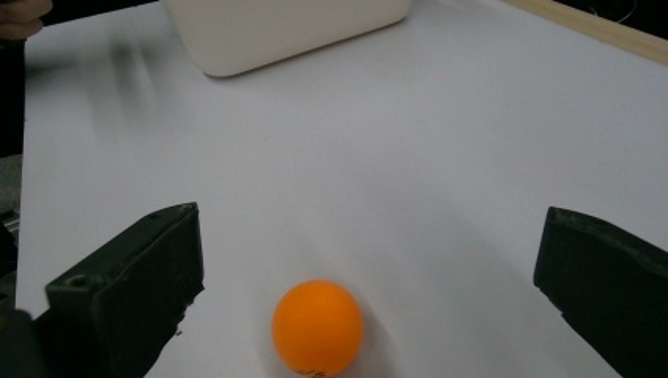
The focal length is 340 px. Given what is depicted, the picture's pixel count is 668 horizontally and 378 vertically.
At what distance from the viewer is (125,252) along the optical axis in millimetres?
66

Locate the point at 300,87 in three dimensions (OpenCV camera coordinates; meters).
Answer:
(-0.030, -0.091, 0.307)

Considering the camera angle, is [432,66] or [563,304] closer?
[563,304]

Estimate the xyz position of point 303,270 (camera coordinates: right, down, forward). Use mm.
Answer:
(-17, 45, 190)

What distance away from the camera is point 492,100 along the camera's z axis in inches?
10.87

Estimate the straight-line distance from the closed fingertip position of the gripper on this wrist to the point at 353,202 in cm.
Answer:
10.6

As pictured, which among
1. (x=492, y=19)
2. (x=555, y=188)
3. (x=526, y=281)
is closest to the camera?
(x=526, y=281)

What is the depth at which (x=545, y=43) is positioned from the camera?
32.7 cm

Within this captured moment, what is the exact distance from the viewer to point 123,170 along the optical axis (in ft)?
0.827

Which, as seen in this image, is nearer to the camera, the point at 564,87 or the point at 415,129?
the point at 415,129

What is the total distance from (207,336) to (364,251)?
0.304 ft

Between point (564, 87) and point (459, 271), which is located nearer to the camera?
point (459, 271)

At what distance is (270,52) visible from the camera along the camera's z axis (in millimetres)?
319

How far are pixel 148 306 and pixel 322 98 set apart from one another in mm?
250

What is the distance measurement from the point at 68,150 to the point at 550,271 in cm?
32.9

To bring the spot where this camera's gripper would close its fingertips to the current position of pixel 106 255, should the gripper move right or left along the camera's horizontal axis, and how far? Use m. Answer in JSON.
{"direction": "left", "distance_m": 0.052}

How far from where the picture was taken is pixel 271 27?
11.93 inches

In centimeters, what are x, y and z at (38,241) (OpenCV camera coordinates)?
(-18.6, 3.3, 21.4)

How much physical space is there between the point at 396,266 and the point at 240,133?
0.162 m

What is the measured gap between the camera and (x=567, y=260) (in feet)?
0.233

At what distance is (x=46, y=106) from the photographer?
0.315 meters

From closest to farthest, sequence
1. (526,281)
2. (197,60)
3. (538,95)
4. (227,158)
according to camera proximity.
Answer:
1. (526,281)
2. (227,158)
3. (538,95)
4. (197,60)

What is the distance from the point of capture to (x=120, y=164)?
0.842 feet

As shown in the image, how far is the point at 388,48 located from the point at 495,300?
262 millimetres

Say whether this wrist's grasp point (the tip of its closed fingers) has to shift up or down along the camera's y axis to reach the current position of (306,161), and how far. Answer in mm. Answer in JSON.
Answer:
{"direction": "up", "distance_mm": 26}

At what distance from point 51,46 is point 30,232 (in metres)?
0.293

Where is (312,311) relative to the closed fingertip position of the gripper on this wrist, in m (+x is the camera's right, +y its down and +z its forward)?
(-0.017, 0.043, 0.026)
